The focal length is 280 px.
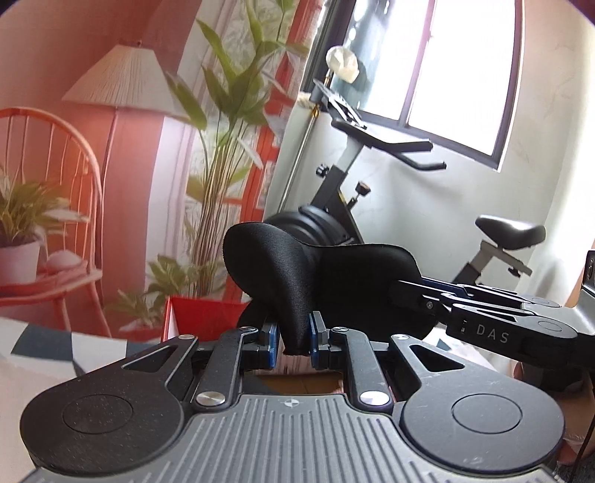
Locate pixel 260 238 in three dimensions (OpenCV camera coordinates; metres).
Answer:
(-0.018, -0.006, 0.152)

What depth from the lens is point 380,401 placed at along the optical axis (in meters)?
0.057

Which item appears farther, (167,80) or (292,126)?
(292,126)

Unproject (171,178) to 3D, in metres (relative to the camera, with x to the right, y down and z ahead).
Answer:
(-0.278, -0.166, 0.579)

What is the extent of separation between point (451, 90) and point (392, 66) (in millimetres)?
358

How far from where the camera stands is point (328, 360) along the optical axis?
0.326 ft

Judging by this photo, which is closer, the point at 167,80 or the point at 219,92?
the point at 167,80

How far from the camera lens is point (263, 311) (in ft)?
0.460

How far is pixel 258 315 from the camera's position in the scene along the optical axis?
0.138 metres

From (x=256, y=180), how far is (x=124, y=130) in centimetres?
42.2

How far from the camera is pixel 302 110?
1290mm

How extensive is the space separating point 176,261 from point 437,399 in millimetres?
722

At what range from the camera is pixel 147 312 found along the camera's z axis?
2.202 ft

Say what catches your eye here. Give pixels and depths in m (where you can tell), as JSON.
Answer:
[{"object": "black padded cushion", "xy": [319, 275]}, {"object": "red box", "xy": [200, 316], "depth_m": 0.301}, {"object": "exercise bike", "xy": [331, 187], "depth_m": 1.028}]

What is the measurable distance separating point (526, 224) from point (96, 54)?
3.594ft

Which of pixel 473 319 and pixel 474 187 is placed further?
pixel 474 187

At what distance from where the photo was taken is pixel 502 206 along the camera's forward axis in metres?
0.873

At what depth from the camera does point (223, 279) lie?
871 mm
